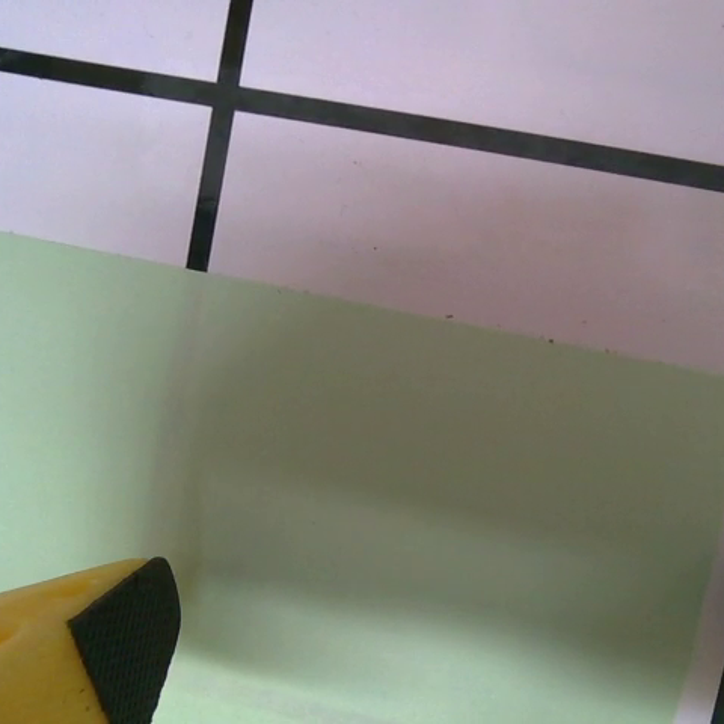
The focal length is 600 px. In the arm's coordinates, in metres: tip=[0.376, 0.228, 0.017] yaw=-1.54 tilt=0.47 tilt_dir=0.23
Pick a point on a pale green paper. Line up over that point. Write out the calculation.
Pale green paper: pixel (420, 519)
Going straight down, the gripper lands at: (463, 577)
Gap right in the image ≈ -0.007 m
Gap up in the image ≈ 0.009 m
Image right, in the arm's axes = (cos(yaw), sin(yaw)) = (cos(-1.54), sin(-1.54)) = (0.031, -1.000)
Image up, in the arm's axes = (-sin(yaw), cos(yaw)) = (1.000, 0.031)
Move = gap right · image right + gap up · image up = -0.007 · (0.031, -1.000) + 0.009 · (1.000, 0.031) = (0.009, 0.007) m
New position = tip + move = (0.376, 0.228) + (0.009, 0.007) = (0.385, 0.235) m
Distance to move = √(0.009² + 0.007²) = 0.011 m
Lined up already (within 0.02 m)? 0.011 < 0.02, so yes
